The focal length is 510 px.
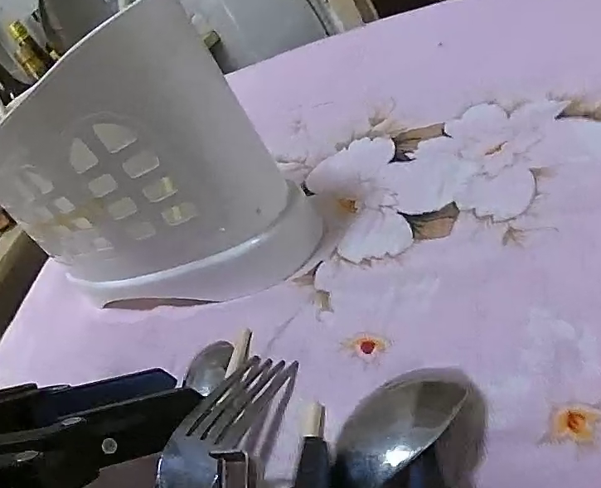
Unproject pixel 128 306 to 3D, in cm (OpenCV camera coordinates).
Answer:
(-9.6, 3.2, 27.1)

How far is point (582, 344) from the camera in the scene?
0.398ft

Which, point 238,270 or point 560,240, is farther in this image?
point 238,270

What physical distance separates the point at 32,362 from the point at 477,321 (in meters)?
0.277

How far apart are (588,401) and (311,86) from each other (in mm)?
311

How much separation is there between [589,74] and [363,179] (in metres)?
0.129

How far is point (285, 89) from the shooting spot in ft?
1.278

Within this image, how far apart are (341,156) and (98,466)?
0.199 meters

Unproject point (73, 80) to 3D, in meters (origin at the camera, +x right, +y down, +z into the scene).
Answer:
(-0.082, -0.061, 0.165)

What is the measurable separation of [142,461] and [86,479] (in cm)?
5.2

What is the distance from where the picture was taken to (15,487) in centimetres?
9.8

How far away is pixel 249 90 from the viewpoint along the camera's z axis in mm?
423

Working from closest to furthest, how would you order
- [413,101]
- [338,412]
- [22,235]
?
[338,412]
[413,101]
[22,235]

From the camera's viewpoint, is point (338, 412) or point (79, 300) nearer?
point (338, 412)

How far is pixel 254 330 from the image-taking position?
0.200 m

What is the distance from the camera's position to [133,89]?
0.171m

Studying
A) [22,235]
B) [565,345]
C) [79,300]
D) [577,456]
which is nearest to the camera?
[577,456]

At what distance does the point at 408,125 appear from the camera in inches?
10.45

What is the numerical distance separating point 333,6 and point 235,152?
2.117 feet

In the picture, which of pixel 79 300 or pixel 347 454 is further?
pixel 79 300

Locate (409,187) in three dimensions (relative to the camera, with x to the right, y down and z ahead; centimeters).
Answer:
(4.7, -2.6, 22.2)

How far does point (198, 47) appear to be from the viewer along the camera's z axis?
0.182 metres

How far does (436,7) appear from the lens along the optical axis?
0.365m
